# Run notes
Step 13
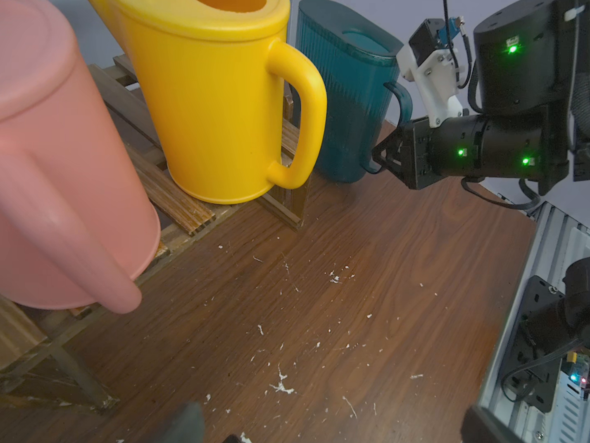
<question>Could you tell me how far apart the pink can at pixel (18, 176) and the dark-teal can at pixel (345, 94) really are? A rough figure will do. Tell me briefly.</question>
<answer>Close to 35 cm.</answer>
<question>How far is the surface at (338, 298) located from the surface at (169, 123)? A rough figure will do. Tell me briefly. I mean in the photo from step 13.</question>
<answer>Roughly 28 cm.</answer>
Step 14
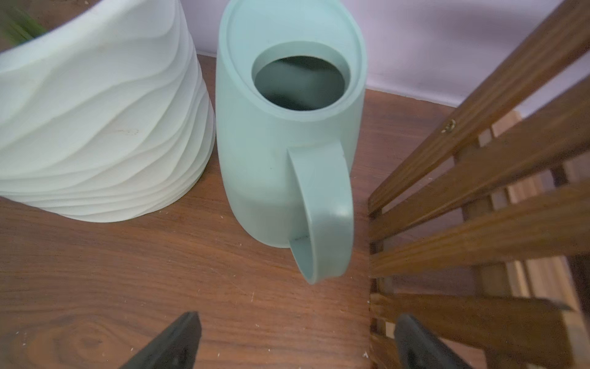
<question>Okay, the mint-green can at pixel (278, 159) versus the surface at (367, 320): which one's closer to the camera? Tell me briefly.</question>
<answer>The mint-green can at pixel (278, 159) is closer to the camera.</answer>
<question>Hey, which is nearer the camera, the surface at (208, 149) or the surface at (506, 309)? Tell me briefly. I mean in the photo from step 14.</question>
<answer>The surface at (506, 309) is closest.</answer>
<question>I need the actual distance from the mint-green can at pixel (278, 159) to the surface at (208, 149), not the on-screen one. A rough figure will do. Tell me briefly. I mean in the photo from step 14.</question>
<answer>Best guess: 15 cm.</answer>
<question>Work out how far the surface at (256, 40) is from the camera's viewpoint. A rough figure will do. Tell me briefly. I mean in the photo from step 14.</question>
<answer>The surface at (256, 40) sits about 11 cm away.</answer>
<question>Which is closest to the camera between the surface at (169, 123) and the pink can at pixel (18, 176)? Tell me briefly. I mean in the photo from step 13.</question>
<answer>Closer: the pink can at pixel (18, 176)</answer>
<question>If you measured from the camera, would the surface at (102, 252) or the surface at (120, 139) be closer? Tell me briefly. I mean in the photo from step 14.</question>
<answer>The surface at (120, 139) is closer.</answer>
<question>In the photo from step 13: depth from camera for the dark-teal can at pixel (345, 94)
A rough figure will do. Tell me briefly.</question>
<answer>That's 38 cm.</answer>
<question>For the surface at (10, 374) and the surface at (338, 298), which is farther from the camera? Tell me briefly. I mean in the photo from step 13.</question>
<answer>the surface at (338, 298)</answer>
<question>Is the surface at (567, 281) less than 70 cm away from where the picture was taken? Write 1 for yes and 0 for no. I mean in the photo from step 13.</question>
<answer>1</answer>
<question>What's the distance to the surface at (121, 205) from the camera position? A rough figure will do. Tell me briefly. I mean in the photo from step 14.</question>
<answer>Around 19 cm.</answer>
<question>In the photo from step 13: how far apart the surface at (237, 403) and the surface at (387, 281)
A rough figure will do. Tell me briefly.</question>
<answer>25 cm or so.</answer>
